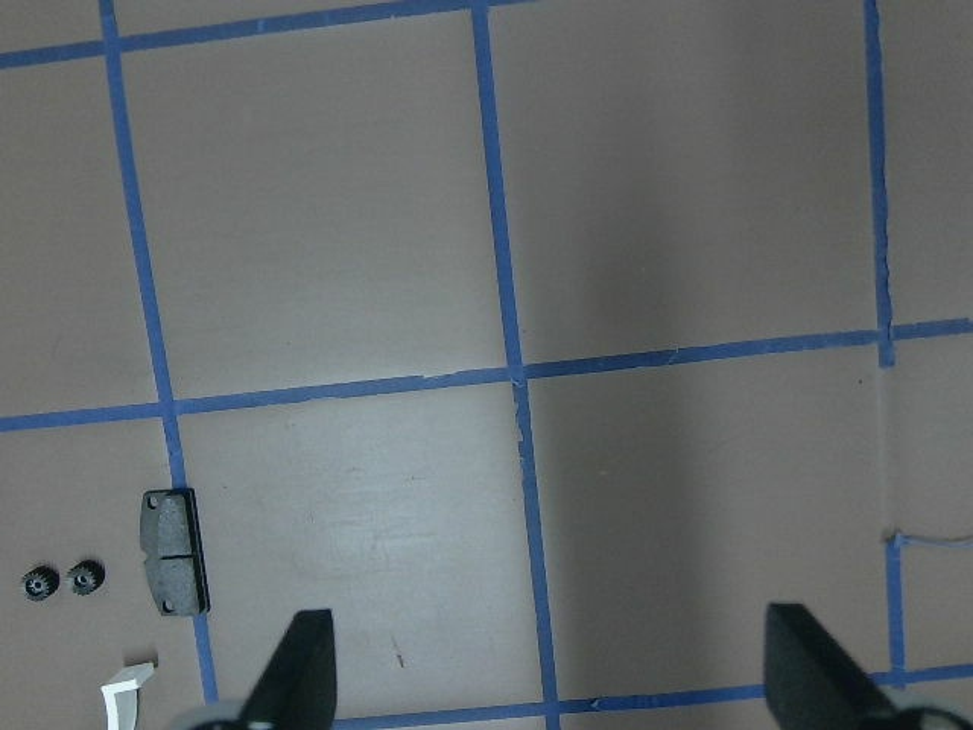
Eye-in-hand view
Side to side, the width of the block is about 4.2 cm.
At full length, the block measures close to 8.9 cm.
